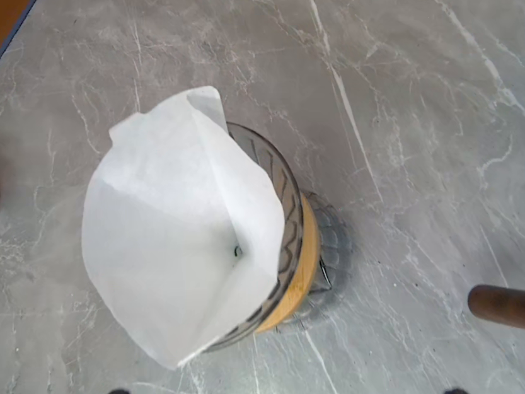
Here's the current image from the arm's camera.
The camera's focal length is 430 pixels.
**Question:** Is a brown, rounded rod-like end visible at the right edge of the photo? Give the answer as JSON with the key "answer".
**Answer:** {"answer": "yes"}

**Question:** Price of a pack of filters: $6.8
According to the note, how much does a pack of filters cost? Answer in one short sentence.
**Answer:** A pack of filters costs $6.8.

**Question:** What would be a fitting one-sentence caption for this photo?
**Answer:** A paper filter sits in a coffee dripper on a grey marbled surface.

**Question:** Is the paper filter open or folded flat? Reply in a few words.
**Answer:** Open, like a cone

**Question:** What would you say the width of the white paper coffee filter located at x=174, y=229 is, in centimeters? Round it.
**Answer:** 9 cm

